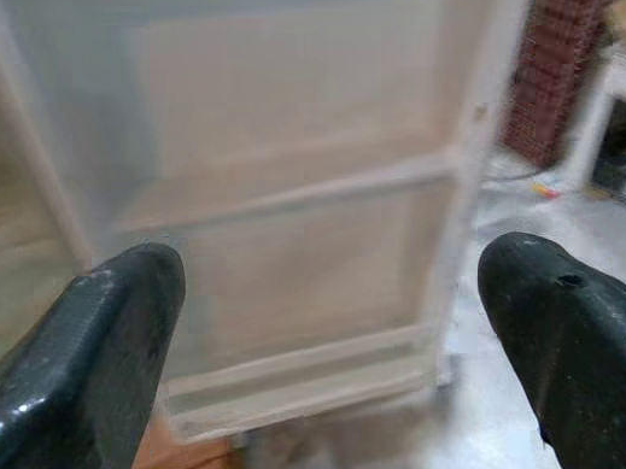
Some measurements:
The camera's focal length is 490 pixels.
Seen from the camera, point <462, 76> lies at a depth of 394 millimetres.
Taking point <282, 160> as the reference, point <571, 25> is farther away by 822 millimetres.
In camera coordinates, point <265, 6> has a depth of 326 millimetres.
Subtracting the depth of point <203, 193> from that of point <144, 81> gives -69 millimetres.
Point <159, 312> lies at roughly 85 millimetres from the camera.
